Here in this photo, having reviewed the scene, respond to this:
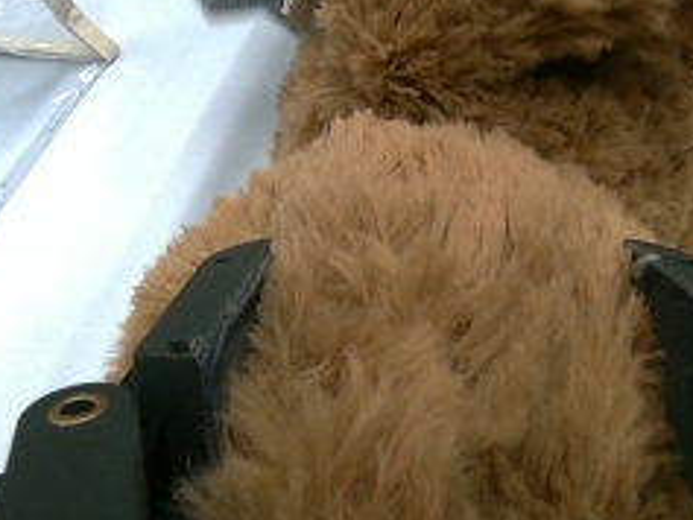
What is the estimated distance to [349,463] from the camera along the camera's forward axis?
0.229 feet

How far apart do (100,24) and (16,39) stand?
0.04 meters

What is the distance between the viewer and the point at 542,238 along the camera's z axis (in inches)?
3.57

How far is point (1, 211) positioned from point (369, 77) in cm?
19.7

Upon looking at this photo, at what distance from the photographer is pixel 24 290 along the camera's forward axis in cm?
24.0

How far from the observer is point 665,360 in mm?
84

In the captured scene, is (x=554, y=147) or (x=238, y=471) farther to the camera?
(x=554, y=147)

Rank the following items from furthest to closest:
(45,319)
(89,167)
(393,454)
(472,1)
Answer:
(89,167) > (45,319) > (472,1) > (393,454)

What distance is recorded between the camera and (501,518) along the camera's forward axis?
0.07 meters

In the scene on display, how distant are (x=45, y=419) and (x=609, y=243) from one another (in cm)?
7.8

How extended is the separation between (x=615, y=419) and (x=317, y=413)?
38 mm

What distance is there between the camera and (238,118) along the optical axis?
0.913 feet

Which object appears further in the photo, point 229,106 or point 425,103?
point 229,106

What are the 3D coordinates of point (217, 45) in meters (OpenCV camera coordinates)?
(-0.062, -0.104, 0.309)

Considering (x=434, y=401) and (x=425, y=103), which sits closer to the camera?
(x=434, y=401)

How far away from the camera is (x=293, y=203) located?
9.8 cm

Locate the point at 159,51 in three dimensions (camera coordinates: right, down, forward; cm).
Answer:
(-9.0, -10.1, 31.2)

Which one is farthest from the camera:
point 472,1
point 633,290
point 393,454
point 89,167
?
point 89,167

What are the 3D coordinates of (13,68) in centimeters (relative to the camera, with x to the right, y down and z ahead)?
(-16.1, -9.3, 31.6)

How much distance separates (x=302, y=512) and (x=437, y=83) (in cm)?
8.6

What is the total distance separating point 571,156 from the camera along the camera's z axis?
12.5 cm

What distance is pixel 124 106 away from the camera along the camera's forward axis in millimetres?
292

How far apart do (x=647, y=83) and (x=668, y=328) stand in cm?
6.3
